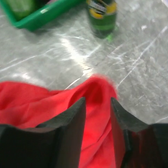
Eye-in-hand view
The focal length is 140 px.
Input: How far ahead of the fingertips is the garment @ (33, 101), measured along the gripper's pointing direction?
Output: 9.6 cm
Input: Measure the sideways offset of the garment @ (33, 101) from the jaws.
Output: Left: 16.3 cm
